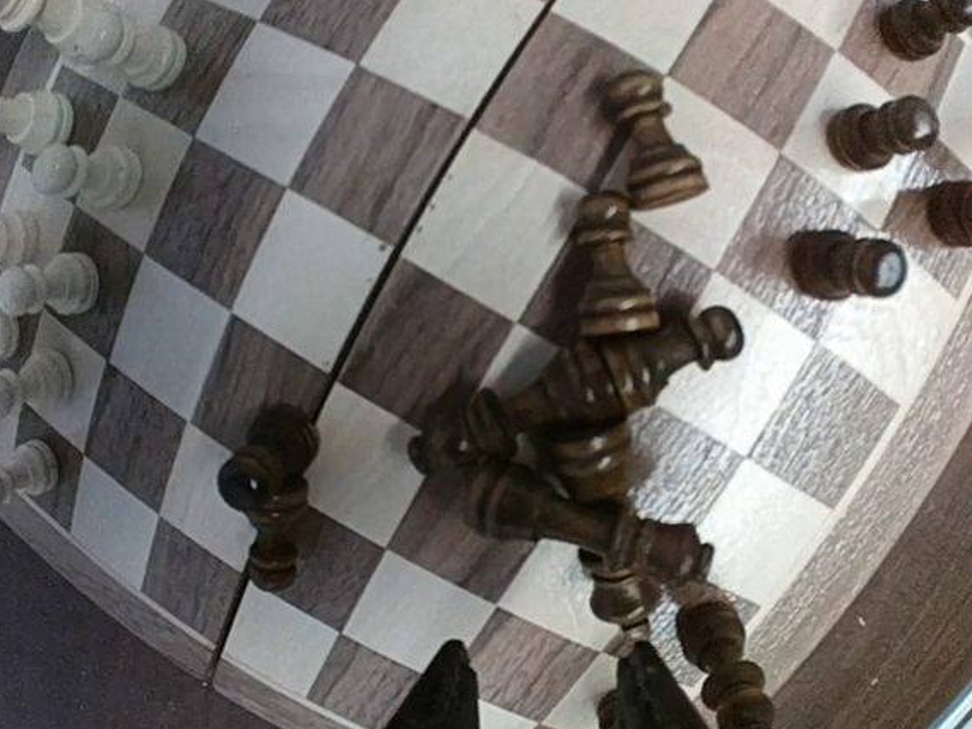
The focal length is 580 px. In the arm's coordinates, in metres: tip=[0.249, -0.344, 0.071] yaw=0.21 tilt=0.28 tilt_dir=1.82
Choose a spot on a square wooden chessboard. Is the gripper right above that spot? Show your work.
Square wooden chessboard: at (379, 139)
Going straight down, the gripper lands at: (549, 573)
Gap right in the image: about -0.035 m
Gap up in the image: about 0.098 m
Image right, in the arm's axes = (cos(yaw), sin(yaw)) = (cos(0.21), sin(0.21)) = (0.978, 0.208)
Image up, in the arm's axes = (-sin(yaw), cos(yaw)) = (-0.208, 0.978)
Move = gap right * image right + gap up * image up = -0.035 * (0.978, 0.208) + 0.098 * (-0.208, 0.978) = (-0.055, 0.089) m
New position = tip + move = (0.249, -0.344) + (-0.055, 0.089) = (0.194, -0.255) m
Length of the move = sqrt((-0.055)^2 + 0.089^2) = 0.105 m
Lined up (within 0.02 m)? 0.105 >= 0.02, so no
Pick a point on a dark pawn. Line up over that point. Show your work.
Dark pawn: at (865, 137)
Going straight down, the gripper lands at: (549, 573)
Gap right in the image: about 0.067 m
Gap up in the image: about 0.100 m
Image right, in the arm's axes = (cos(yaw), sin(yaw)) = (cos(0.21), sin(0.21)) = (0.978, 0.208)
Image up, in the arm's axes = (-sin(yaw), cos(yaw)) = (-0.208, 0.978)
Move = gap right * image right + gap up * image up = 0.067 * (0.978, 0.208) + 0.100 * (-0.208, 0.978) = (0.045, 0.112) m
New position = tip + move = (0.249, -0.344) + (0.045, 0.112) = (0.294, -0.232) m
Length of the move = sqrt(0.045^2 + 0.112^2) = 0.121 m
Lined up to begin with (within 0.02 m)? 0.121 >= 0.02, so no
